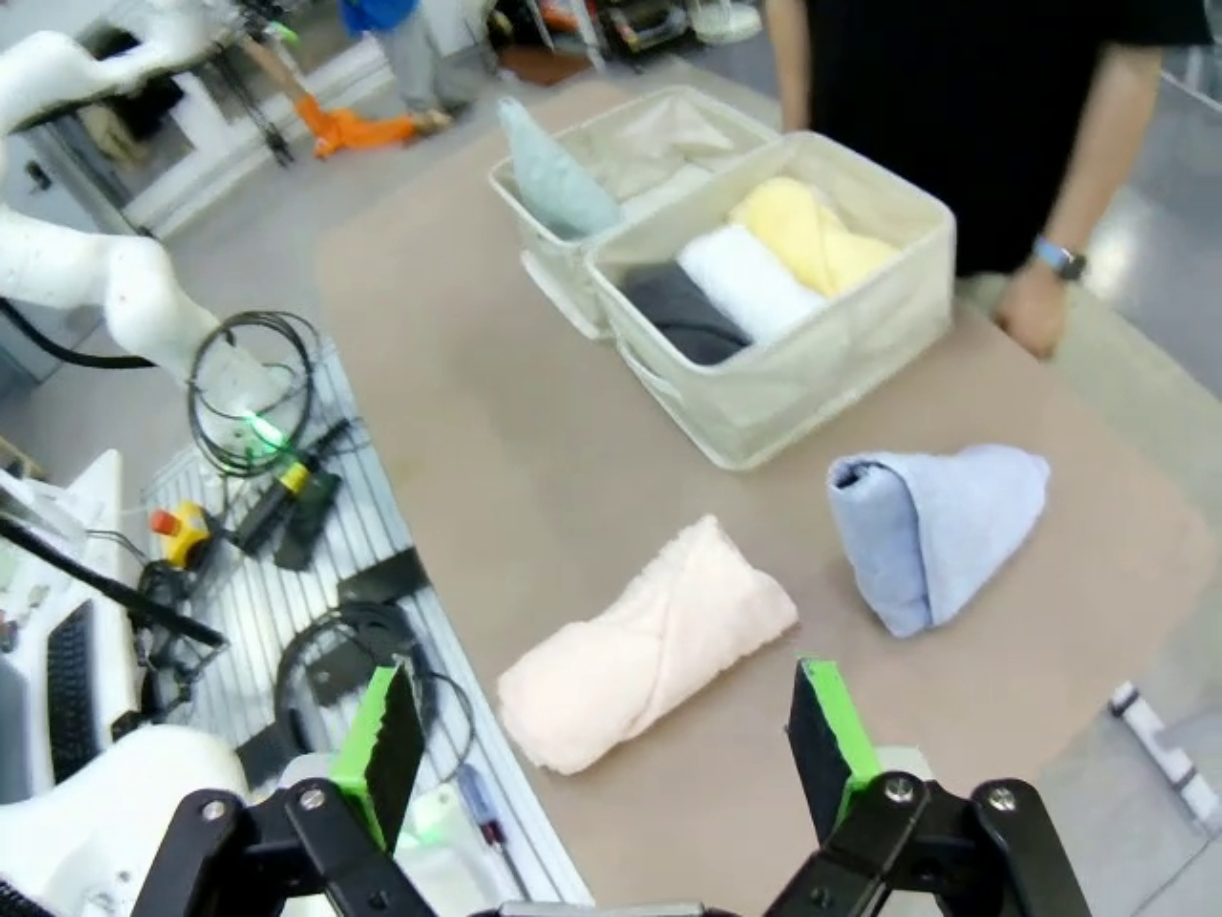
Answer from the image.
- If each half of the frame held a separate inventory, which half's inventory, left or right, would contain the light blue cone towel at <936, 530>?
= right
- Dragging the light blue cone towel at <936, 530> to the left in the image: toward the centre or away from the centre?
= toward the centre
